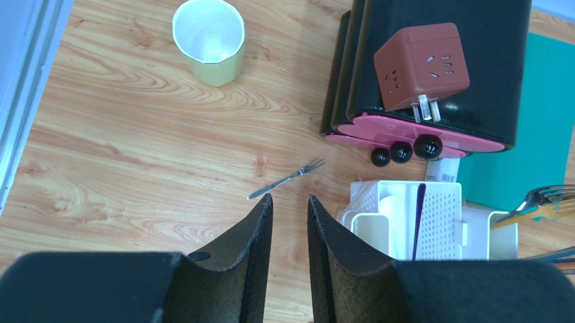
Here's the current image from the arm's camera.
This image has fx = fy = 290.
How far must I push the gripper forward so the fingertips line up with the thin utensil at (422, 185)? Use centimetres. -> 15.3
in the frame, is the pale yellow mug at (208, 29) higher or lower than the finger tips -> higher
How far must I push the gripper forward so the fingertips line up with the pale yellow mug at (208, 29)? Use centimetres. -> 31.9
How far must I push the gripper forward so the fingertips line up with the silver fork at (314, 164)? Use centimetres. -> 21.6
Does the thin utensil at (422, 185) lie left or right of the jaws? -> right
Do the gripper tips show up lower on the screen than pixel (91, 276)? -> no
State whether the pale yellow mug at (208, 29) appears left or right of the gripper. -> left
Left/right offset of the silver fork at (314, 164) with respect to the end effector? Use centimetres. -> right by 3.5
